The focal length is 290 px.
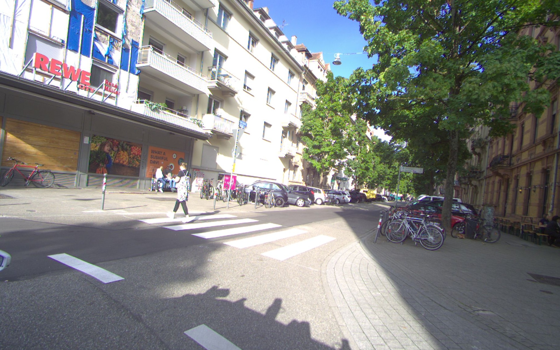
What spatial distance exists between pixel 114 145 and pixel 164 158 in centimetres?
315

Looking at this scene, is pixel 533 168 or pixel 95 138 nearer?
pixel 95 138

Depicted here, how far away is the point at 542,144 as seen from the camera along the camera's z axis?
53.2ft

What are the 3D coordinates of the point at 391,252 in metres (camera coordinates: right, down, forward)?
(3.00, 1.81, 7.80)

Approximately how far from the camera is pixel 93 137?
44.2ft

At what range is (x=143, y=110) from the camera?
14.7 m

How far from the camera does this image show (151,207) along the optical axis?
1041 centimetres

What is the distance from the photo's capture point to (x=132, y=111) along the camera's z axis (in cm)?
1502

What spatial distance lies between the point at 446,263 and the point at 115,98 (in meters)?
15.5

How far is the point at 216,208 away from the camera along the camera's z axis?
1282cm

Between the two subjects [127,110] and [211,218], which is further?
[127,110]

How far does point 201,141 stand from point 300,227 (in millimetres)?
12296

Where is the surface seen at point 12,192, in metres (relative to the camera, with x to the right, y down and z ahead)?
(-8.76, 0.32, 9.40)

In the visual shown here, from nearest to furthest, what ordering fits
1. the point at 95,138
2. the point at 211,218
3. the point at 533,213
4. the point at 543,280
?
the point at 543,280 → the point at 211,218 → the point at 95,138 → the point at 533,213

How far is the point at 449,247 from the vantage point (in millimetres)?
9490

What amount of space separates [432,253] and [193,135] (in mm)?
13556

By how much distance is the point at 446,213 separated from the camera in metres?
13.5

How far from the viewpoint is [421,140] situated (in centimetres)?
1453

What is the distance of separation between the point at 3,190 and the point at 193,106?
36.8ft

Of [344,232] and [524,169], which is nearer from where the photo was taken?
[344,232]

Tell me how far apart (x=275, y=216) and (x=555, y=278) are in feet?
29.1

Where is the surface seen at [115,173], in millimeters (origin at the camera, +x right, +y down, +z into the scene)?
(-8395, -430, 14603)

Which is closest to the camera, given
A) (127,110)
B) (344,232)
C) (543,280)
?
(543,280)
